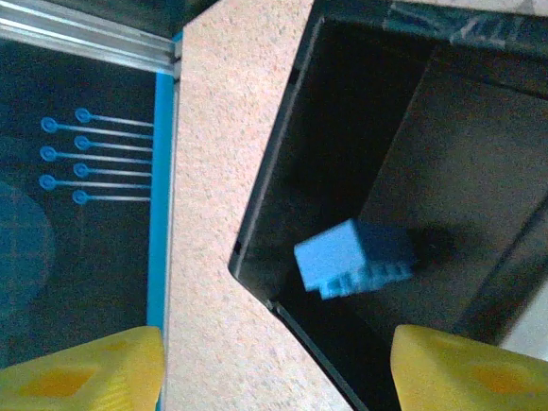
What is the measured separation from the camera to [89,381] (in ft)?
0.210

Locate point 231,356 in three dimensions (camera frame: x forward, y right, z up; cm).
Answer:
(34.8, -4.0, -14.3)

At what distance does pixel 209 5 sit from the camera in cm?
41.8

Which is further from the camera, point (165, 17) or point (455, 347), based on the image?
point (165, 17)

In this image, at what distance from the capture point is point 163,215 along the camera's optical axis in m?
0.568

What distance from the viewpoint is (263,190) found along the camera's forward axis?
0.177 metres

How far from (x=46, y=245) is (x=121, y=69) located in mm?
263

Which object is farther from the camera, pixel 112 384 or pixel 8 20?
pixel 8 20

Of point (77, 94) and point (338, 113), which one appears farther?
point (77, 94)

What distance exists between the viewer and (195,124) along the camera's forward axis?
42.1 cm

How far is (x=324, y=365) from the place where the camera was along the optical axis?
18.8 centimetres

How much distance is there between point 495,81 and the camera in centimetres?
16.3

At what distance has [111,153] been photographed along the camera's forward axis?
52.4 cm

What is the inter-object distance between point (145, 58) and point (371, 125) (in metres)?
0.442

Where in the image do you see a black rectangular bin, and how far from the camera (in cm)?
(299,146), 17.3 cm

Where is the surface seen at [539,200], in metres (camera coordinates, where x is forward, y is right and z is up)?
(0.151, 0.109, 0.002)

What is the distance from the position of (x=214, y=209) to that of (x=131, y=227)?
8.98 inches

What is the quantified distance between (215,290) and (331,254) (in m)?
0.235
